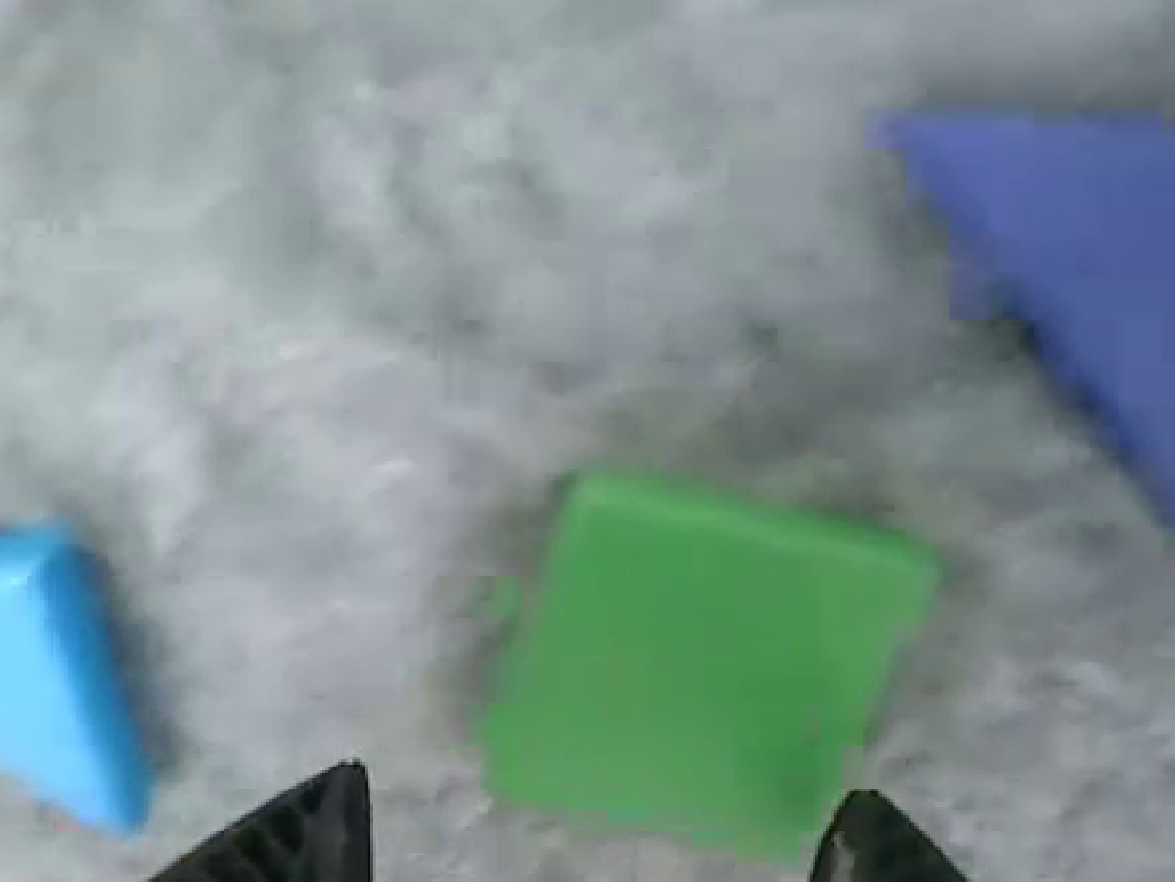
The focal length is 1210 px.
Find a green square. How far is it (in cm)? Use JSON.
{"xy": [694, 670], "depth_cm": 11.7}
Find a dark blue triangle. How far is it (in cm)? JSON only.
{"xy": [1125, 233], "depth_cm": 10.0}
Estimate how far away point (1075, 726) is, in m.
0.128
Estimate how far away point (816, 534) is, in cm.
11.2
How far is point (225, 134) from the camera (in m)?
0.107
